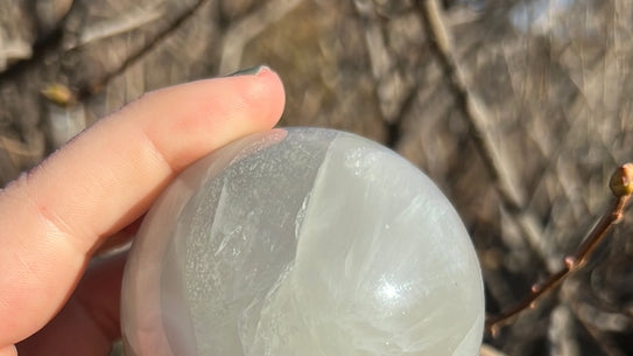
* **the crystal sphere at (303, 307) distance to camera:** 19.8 cm.
